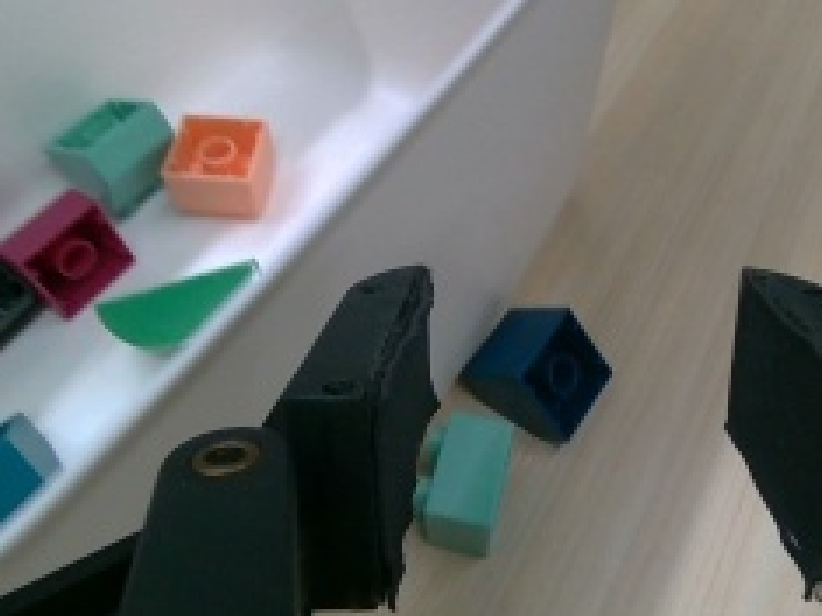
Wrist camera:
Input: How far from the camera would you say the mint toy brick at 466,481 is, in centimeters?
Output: Around 21.3 centimeters.
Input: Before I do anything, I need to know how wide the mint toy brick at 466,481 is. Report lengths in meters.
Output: 0.021 meters
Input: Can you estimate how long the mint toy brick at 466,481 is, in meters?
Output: About 0.040 meters, I think.
